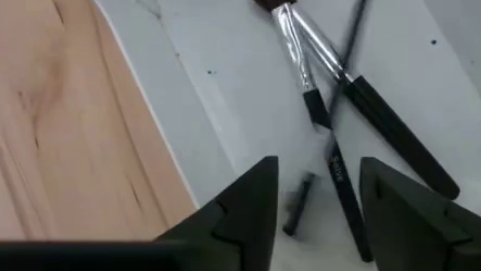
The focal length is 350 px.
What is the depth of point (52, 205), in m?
0.185
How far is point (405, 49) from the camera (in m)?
0.176
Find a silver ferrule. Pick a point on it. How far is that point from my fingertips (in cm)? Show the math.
Where the fingertips would meet: at (321, 170), depth: about 10.9 cm
Silver ferrule: at (282, 14), depth: about 17.3 cm
Ahead = object depth - fingertip depth = 17.3 - 10.9 = 6.4 cm
Right of the fingertips: about -1.3 cm
Down from the fingertips: about -6.5 cm
Straight-line distance = sqrt(ahead^2 + right^2 + down^2) = sqrt(6.4^2 + (-1.3)^2 + (-6.5)^2) = 9.2 cm
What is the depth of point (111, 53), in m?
0.192
